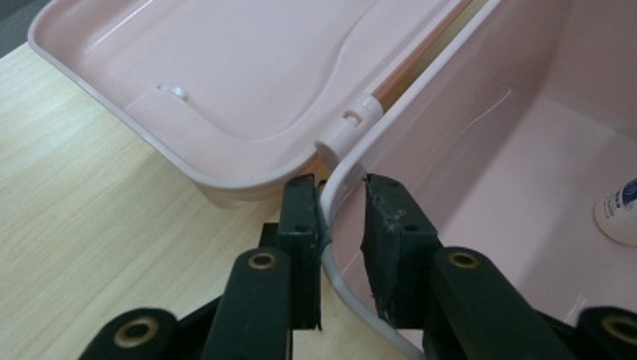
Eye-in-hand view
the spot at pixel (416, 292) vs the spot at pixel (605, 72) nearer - The spot at pixel (416, 292)
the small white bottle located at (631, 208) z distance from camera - 18.5 centimetres
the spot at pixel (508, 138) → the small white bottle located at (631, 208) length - 7.5 centimetres
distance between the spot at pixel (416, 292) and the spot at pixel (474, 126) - 19.0 centimetres
